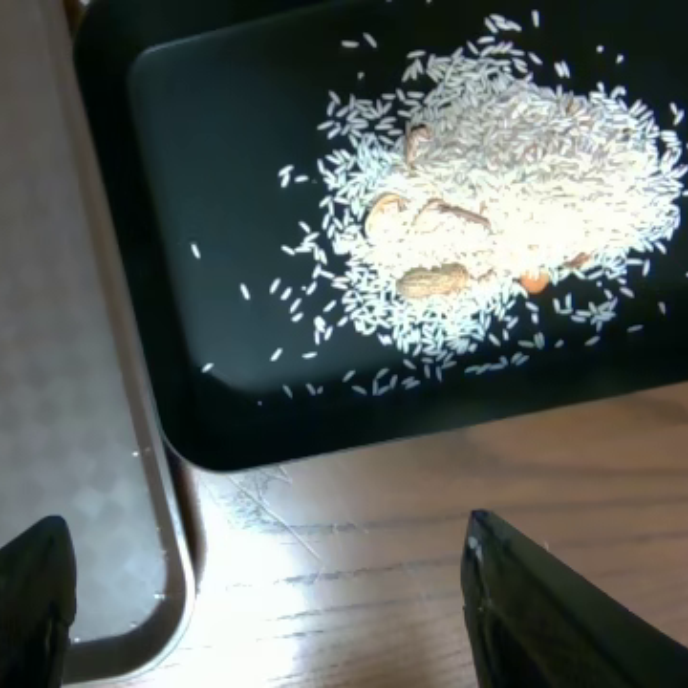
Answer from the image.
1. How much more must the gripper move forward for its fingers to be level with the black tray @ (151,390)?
Roughly 147 mm ahead of the tips.
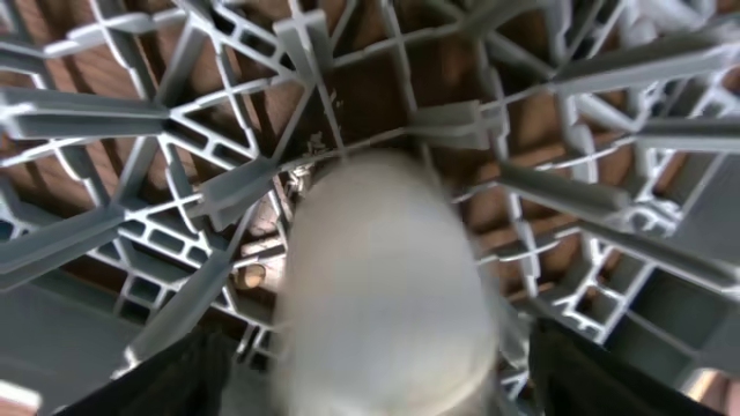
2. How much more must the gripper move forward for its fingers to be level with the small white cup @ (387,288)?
Roughly 10 mm ahead of the tips.
